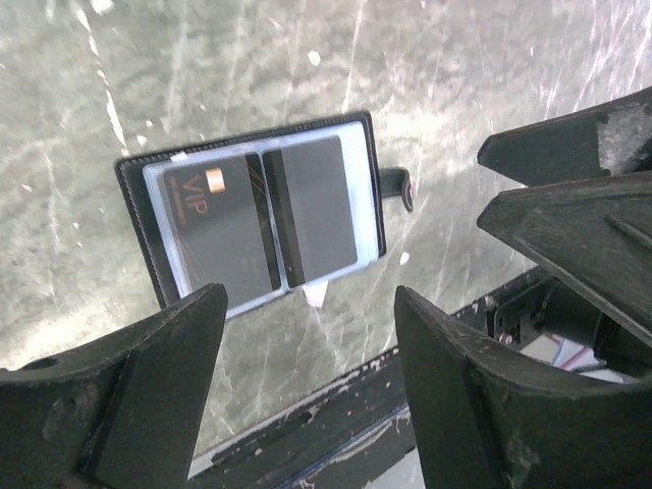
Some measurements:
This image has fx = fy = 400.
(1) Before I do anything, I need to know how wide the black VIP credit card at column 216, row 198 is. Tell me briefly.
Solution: About 2.1 in.
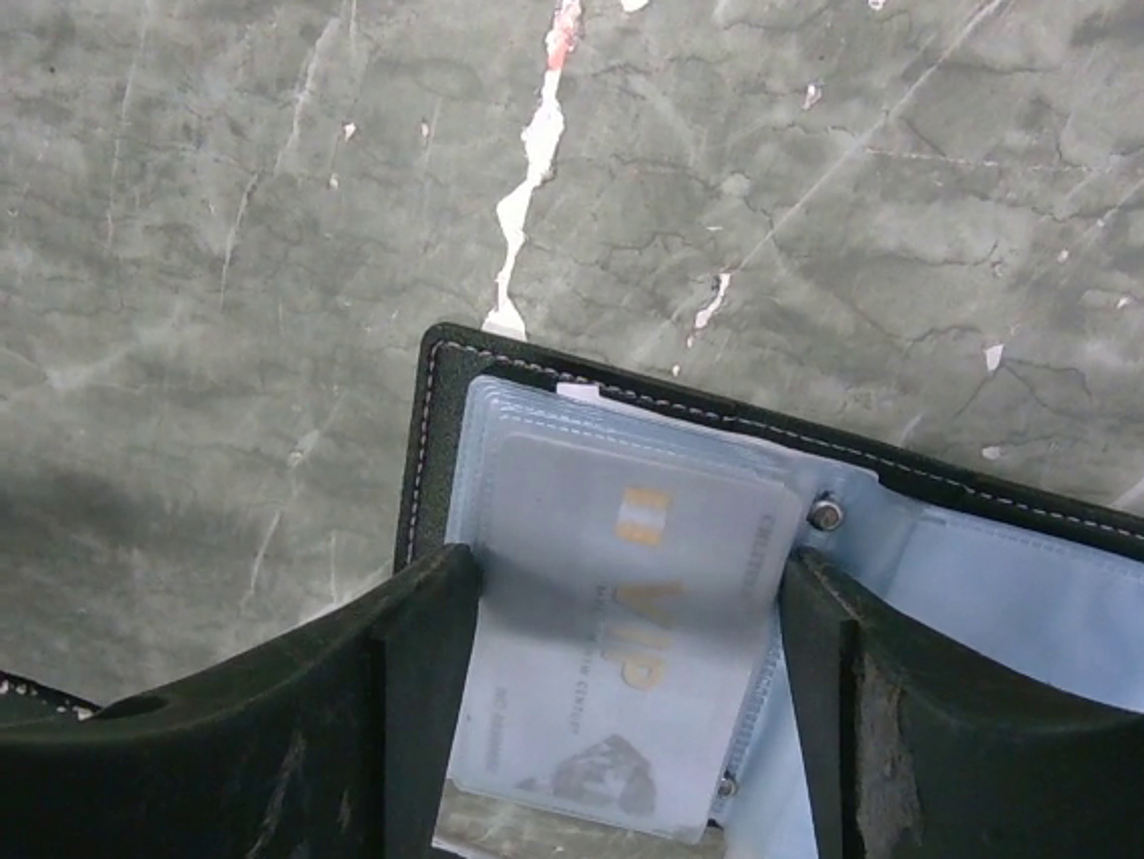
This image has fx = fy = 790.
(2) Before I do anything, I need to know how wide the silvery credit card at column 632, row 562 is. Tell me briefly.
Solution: About 2.2 in.
